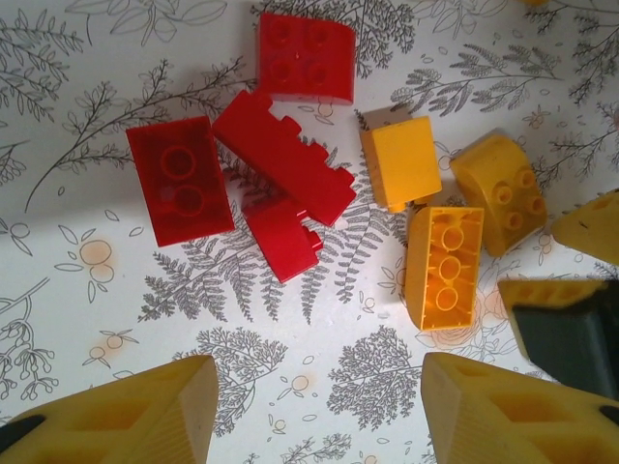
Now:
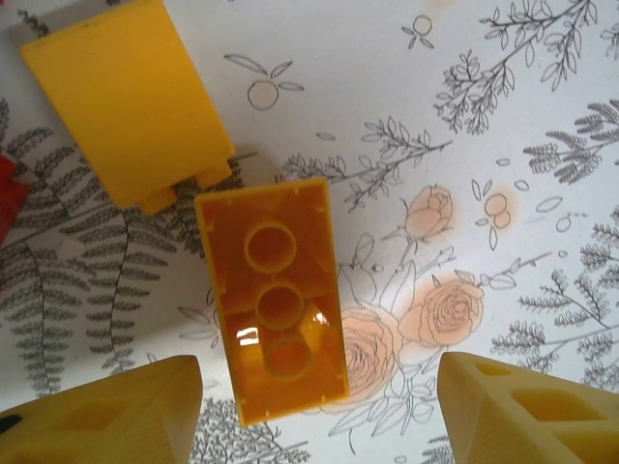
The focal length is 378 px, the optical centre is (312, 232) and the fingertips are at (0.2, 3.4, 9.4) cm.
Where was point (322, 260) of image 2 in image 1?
[473, 248]
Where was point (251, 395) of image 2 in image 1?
[425, 315]
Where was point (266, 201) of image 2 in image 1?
[457, 215]
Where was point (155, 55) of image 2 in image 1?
[421, 142]
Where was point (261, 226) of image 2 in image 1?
[451, 227]
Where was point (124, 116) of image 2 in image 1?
[402, 166]
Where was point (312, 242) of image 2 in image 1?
[470, 238]
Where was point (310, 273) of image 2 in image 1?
[466, 254]
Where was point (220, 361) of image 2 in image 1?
[393, 302]
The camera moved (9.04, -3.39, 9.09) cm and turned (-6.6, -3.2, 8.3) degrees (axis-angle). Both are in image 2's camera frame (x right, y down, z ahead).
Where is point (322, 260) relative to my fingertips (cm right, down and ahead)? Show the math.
Match in image 1: (473, 248)
Lens distortion: small
Without the rotation = (473, 248) rotated by (6.6, 3.2, -8.3) degrees = (497, 179)
Disparity in x = 497 - 322 = 175 px
Pixels from centre = 497 - 312 = 185 px
Depth = (focal length × move right - pixels from centre × move ahead) / disparity = (378 × 9.04 - 185 × 9.09) / 175 = (3417.12 - 1681.65) / 175 = 1735.47 / 175 = 9.9 cm
Right of the camera = (x - centre x) × depth / focal length = (322 - 312) × 9.9 / 378 = 0.3 cm
Down from the camera = (y - centre y) × depth / focal length = (260 - 232) × 9.9 / 378 = 0.7 cm
Offset = (right, down, depth) - fingertips = (0.3, 0.7, 9.9) - (0.2, 3.4, 9.4) = (0.1, -2.7, 0.5) cm
Between the fingers? no
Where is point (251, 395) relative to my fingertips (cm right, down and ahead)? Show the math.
Match in image 1: (425, 315)
Lens distortion: small
Without the rotation = (425, 315) rotated by (6.6, 3.2, -8.3) degrees = (454, 253)
Disparity in x = 454 - 251 = 203 px
Pixels from centre = 454 - 312 = 142 px
Depth = (focal length × move right - pixels from centre × move ahead) / disparity = (378 × 9.04 - 142 × 9.09) / 203 = (3417.12 - 1290.78) / 203 = 2126.34 / 203 = 10.5 cm
Right of the camera = (x - centre x) × depth / focal length = (251 - 312) × 10.5 / 378 = -1.7 cm
Down from the camera = (y - centre y) × depth / focal length = (395 - 232) × 10.5 / 378 = 4.5 cm
Offset = (right, down, depth) - fingertips = (-1.7, 4.5, 10.5) - (0.2, 3.4, 9.4) = (-1.9, 1.1, 1.1) cm
Between the fingers? maybe
